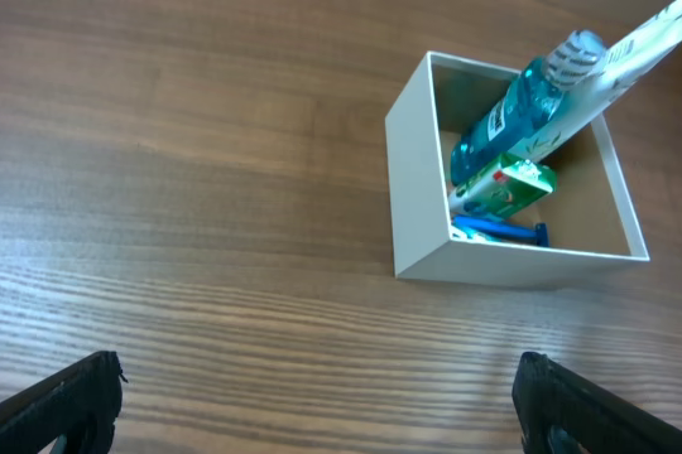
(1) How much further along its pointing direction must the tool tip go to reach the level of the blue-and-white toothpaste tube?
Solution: Approx. 26.0 centimetres
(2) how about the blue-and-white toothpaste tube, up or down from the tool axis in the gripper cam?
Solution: Up
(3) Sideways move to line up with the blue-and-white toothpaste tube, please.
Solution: 24.4 centimetres right
